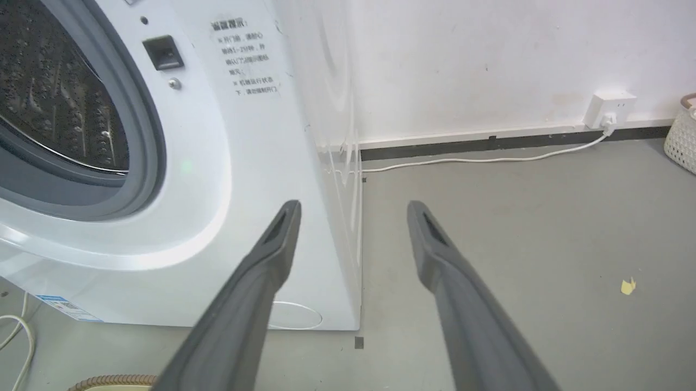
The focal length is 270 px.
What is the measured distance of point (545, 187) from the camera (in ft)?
2.359

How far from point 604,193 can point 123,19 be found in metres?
0.963

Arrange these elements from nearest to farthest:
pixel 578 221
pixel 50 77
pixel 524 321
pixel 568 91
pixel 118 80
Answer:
pixel 118 80, pixel 50 77, pixel 524 321, pixel 578 221, pixel 568 91

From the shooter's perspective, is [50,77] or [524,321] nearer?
[50,77]

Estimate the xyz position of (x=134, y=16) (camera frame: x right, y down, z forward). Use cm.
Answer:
(-15.3, -14.0, 18.6)

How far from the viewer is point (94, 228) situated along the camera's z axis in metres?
0.330

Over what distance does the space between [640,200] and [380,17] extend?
0.811m

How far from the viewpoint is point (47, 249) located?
356 millimetres

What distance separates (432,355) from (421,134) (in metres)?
0.687

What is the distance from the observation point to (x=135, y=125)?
0.236m

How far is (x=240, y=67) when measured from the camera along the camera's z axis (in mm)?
189

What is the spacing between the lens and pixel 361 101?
2.710ft

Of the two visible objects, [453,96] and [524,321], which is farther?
[453,96]

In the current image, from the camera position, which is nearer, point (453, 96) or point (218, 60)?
point (218, 60)

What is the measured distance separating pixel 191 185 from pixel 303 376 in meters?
0.370

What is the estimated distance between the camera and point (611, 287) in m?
0.498

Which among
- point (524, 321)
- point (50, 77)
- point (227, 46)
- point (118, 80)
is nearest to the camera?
point (227, 46)

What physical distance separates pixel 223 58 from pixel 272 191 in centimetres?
11.2

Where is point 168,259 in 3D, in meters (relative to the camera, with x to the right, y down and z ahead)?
(-0.228, 0.059, 0.339)

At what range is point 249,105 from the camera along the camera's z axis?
0.205 m

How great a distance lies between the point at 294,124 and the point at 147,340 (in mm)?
604

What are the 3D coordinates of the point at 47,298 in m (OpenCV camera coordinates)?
(-0.588, 0.168, 0.499)

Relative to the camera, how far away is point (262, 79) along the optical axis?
194 millimetres
